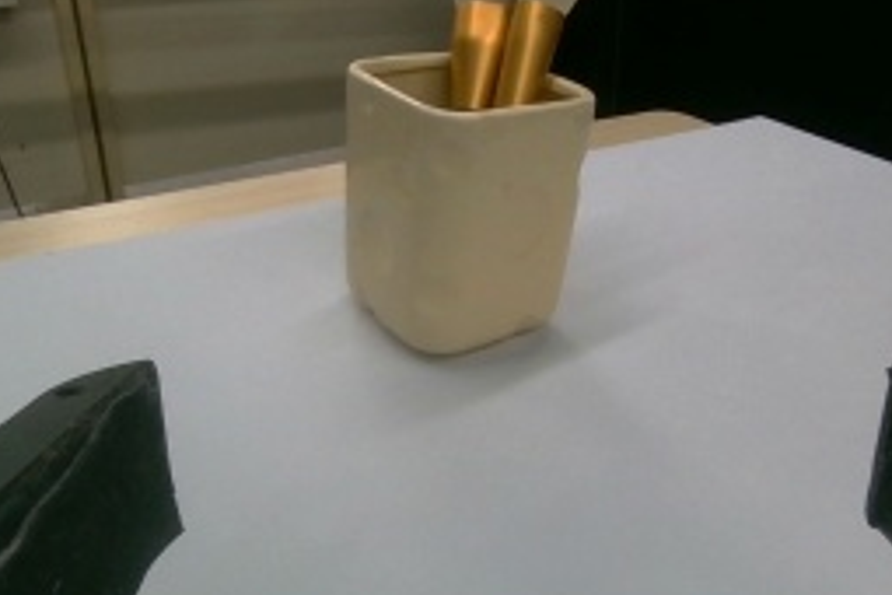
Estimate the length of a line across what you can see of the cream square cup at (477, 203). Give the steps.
Real span: about 9.6 cm
Opposite edges: (348, 203), (575, 203)
Span in pixels = 575 - 348 = 227 px
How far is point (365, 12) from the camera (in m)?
1.613
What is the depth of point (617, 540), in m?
0.250
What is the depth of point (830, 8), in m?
1.096
